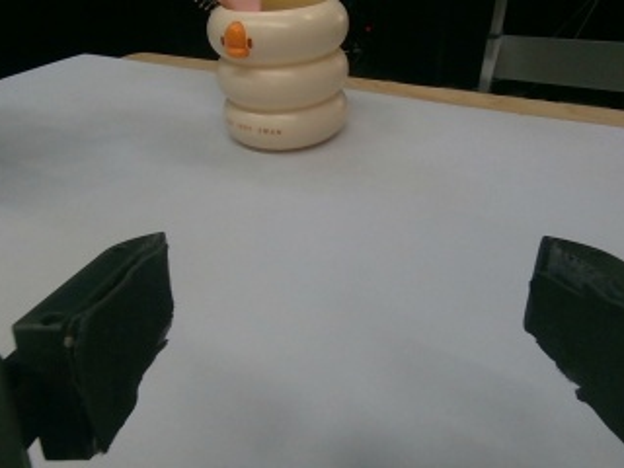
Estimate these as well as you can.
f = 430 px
Operator: Looking at this photo, what's the depth of the holder @ (279,80) (cm)?
Robot: 29.3
Operator: Check if the point at (603,359) is closer to camera than the point at (394,346). Write 1 for yes and 0 for no.
Robot: 1
Operator: Depth to the point at (392,295), please. (in cm)
Robot: 20.4
Operator: Tell me how far into the scene the point at (279,71) sits, measured from the camera. (in cm)
Robot: 29.2
